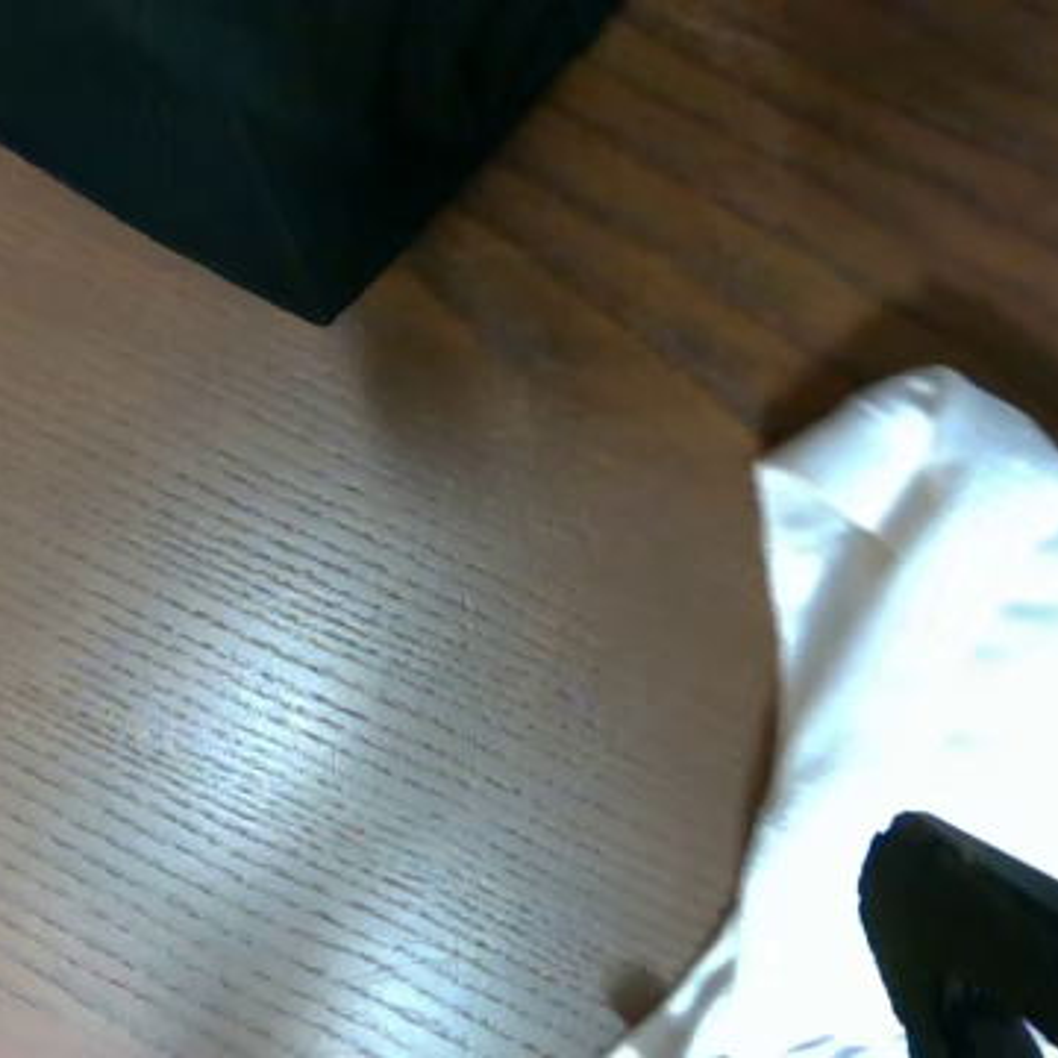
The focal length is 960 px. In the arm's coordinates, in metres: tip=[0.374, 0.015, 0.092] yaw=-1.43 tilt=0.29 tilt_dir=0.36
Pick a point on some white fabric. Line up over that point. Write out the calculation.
White fabric: at (1053, 689)
Where the gripper would land: (446, 611)
Offset right in the image ≈ 0.118 m
Offset up in the image ≈ -0.011 m
Image right, in the arm's axes = (cos(yaw), sin(yaw)) = (cos(-1.43), sin(-1.43)) = (0.140, -0.990)
Image up, in the arm's axes = (-sin(yaw), cos(yaw)) = (0.990, 0.140)
Move = offset right · image right + offset up · image up = 0.118 · (0.140, -0.990) + (-0.011) · (0.990, 0.140) = (0.006, -0.118) m
Target = tip + move = (0.374, 0.015) + (0.006, -0.118) = (0.380, -0.103) m
Distance to move = √(0.006² + (-0.118)²) = 0.118 m
Lined up before moving (within 0.02 m)? 0.118 ≥ 0.02, so no
